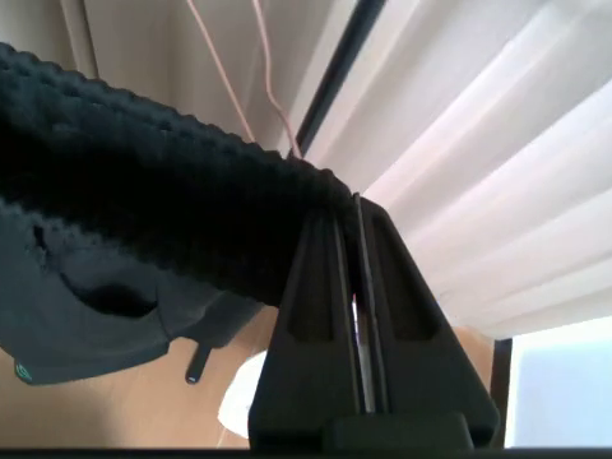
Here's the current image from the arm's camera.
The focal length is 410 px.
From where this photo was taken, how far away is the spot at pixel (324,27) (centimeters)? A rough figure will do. 63
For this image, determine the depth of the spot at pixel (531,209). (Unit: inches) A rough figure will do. 35
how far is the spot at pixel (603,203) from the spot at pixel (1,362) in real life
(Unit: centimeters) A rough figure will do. 145
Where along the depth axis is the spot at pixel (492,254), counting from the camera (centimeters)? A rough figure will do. 109
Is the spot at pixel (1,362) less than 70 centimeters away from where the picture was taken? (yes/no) no
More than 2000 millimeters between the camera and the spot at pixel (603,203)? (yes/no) no
